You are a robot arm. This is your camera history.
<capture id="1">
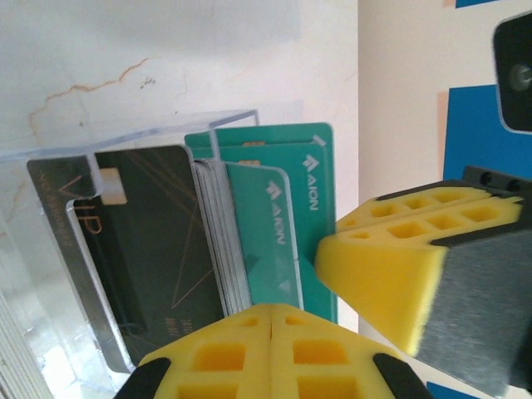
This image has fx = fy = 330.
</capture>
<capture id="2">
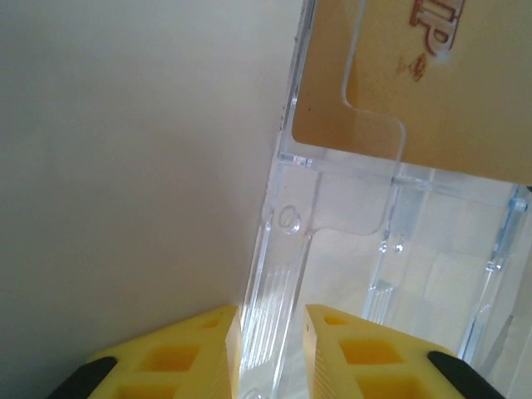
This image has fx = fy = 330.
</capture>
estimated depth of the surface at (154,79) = 6.2cm
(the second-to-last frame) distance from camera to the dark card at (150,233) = 9.7cm
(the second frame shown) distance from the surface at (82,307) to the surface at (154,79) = 4.7cm
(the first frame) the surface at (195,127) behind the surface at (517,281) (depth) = 13.3cm
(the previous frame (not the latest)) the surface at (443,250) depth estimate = 8.4cm
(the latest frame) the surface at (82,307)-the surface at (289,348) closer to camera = the surface at (82,307)
